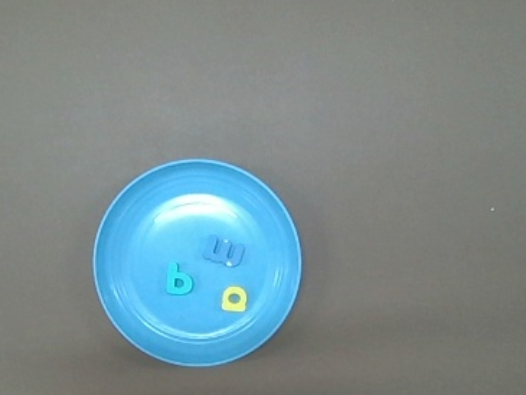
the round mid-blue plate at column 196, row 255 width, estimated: 19.7 centimeters
